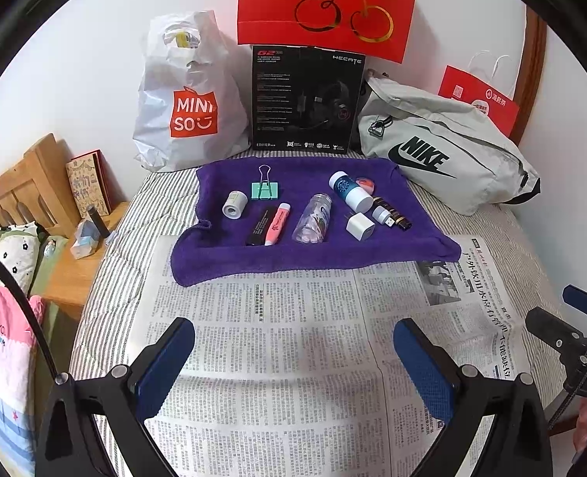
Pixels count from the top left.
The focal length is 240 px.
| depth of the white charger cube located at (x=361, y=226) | 12.3 in |
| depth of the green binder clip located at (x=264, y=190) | 14.6 in |
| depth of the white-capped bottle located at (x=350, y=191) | 13.9 in |
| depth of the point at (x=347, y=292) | 10.9 in |
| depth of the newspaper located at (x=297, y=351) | 8.8 in |
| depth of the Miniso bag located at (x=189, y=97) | 12.6 in |
